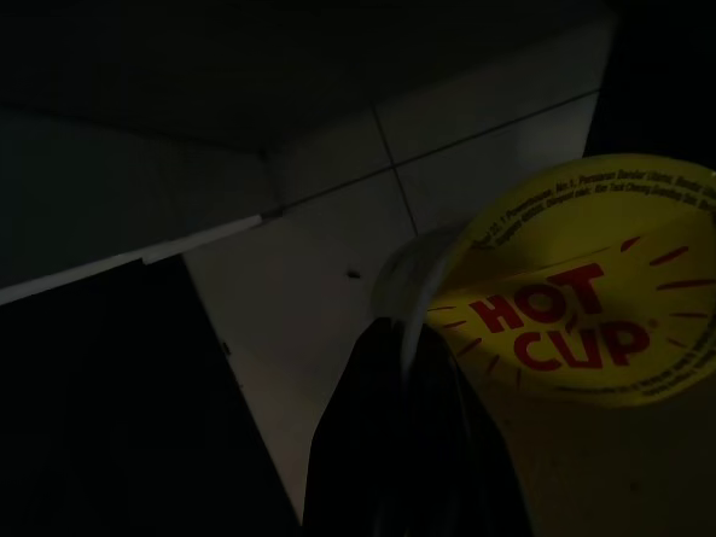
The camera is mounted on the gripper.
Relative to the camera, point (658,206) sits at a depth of 0.110 m.
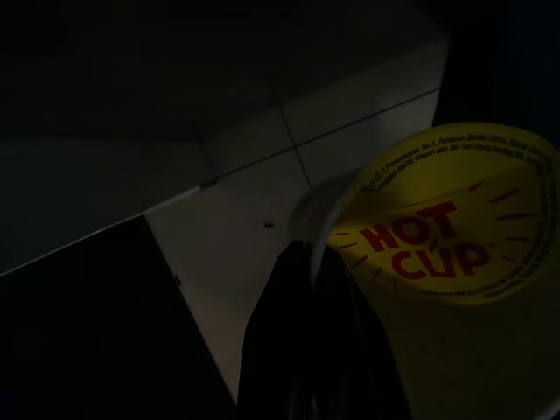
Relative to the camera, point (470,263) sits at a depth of 0.135 m.
